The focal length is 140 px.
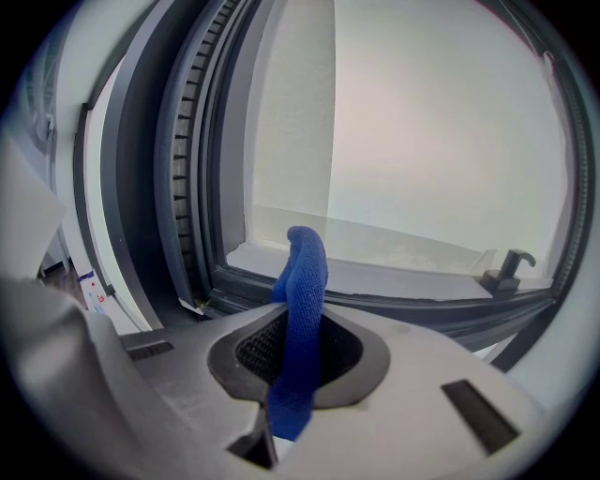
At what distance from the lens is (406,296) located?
0.340 ft

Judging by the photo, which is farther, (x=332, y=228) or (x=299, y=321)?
(x=332, y=228)

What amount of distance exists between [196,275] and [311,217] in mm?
124

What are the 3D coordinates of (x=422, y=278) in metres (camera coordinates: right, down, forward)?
(0.133, 0.048, 0.126)

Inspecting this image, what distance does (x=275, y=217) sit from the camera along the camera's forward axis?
0.15m

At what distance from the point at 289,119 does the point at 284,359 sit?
0.679 ft

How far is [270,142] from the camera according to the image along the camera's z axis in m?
0.13

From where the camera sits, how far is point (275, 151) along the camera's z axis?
0.13 metres

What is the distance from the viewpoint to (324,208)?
5.63 inches

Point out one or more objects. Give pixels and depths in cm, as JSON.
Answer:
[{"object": "blue cloth", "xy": [302, 300], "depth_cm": 7.8}]

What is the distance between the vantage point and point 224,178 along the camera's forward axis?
4.15 inches

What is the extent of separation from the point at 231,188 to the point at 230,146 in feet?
0.12

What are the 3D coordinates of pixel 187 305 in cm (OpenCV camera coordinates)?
(-11.1, 6.7, 10.5)

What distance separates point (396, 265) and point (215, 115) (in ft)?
0.76

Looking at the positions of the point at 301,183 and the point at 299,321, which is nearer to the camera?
the point at 299,321

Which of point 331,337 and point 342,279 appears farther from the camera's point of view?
point 342,279

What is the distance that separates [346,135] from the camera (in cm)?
11.7

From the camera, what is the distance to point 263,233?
0.16 meters
